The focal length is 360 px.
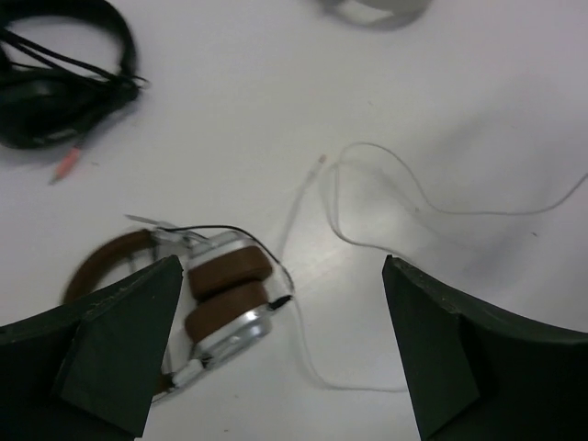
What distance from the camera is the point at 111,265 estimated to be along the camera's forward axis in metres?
0.337

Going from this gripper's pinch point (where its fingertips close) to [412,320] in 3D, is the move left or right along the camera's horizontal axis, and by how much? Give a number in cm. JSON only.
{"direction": "right", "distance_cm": 4.3}

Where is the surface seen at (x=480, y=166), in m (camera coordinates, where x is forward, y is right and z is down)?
(0.426, 0.218, -0.064)

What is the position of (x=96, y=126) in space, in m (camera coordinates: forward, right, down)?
(0.389, -0.218, -0.103)

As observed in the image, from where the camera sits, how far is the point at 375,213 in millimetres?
394

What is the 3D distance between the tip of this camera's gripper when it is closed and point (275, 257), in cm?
22.1

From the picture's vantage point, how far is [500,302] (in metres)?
0.380

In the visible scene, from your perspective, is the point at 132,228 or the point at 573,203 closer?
the point at 132,228

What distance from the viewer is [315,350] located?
13.65 inches

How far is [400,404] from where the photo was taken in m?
0.341

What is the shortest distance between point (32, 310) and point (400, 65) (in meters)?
0.487

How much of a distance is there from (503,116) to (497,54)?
96mm

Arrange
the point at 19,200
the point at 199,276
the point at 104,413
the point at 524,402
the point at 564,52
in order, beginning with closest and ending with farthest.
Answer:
1. the point at 524,402
2. the point at 104,413
3. the point at 199,276
4. the point at 19,200
5. the point at 564,52

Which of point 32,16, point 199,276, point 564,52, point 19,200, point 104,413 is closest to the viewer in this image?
point 104,413

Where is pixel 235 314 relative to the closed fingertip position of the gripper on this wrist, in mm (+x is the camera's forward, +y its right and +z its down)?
(131, -41, 55)

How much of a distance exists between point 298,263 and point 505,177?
27.0cm

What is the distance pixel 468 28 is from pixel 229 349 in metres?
0.507

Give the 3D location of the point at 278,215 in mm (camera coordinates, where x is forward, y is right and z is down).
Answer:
(382, -20, -6)

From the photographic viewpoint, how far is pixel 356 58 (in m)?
0.453

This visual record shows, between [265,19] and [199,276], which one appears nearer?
[199,276]

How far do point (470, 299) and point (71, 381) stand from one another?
97 mm

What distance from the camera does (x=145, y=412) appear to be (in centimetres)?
11.4

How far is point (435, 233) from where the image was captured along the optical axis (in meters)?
0.395

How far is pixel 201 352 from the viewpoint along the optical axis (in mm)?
279

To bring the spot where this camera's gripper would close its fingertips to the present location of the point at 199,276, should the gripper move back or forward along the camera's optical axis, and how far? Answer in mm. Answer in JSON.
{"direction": "forward", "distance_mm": 140}

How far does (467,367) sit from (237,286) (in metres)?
0.233

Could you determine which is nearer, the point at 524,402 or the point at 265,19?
the point at 524,402
